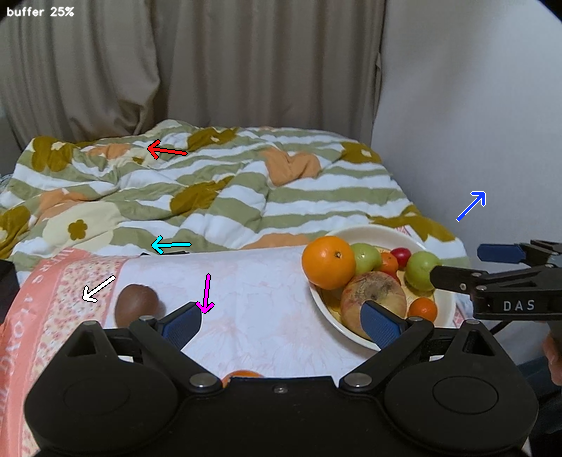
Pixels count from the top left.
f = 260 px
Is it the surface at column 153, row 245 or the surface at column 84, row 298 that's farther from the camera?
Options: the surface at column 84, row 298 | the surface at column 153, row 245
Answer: the surface at column 153, row 245
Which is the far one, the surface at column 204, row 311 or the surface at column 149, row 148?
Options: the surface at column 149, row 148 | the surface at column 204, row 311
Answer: the surface at column 149, row 148
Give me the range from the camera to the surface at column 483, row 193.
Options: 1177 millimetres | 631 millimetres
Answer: 631 millimetres
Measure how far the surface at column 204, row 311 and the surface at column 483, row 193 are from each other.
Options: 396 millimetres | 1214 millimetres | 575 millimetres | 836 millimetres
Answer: 836 millimetres
